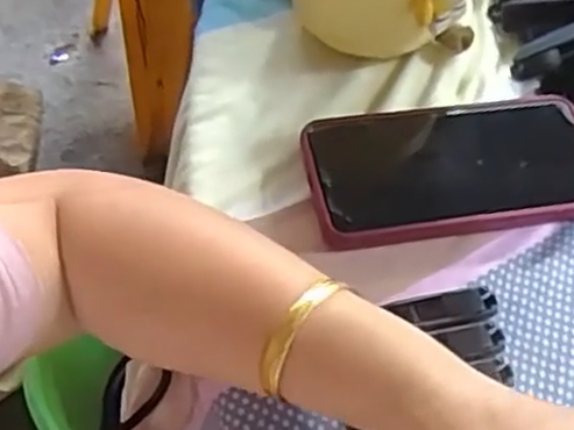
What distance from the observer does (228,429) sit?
0.35 m

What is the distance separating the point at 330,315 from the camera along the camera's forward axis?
29.9 centimetres

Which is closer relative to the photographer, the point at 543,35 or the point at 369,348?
the point at 369,348

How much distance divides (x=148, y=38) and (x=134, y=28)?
0.092 feet

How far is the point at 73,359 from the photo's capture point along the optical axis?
3.071ft

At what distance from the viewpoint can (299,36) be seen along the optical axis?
49.6 centimetres

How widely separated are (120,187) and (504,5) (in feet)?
0.93

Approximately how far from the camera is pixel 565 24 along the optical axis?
1.530 feet

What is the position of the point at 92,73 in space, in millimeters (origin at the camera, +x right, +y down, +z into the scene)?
(-400, -291, 1638)

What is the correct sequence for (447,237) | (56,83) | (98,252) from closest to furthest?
(98,252) → (447,237) → (56,83)

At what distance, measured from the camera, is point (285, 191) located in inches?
16.73

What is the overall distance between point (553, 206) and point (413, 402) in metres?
0.18

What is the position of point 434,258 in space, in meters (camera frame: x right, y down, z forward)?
(0.075, 0.022, 0.399)

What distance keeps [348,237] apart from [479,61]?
160 millimetres

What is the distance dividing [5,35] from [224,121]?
1.40m

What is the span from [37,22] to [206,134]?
141.2 centimetres

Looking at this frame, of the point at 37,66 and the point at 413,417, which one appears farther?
the point at 37,66

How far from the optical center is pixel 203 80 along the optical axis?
468 millimetres

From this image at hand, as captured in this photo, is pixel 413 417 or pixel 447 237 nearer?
pixel 413 417

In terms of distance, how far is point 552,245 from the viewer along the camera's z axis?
0.41 metres

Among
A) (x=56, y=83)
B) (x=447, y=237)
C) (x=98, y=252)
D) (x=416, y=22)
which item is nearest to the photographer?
(x=98, y=252)

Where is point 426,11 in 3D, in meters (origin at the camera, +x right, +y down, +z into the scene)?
(0.076, -0.111, 0.424)

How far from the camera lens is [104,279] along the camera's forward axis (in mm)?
341
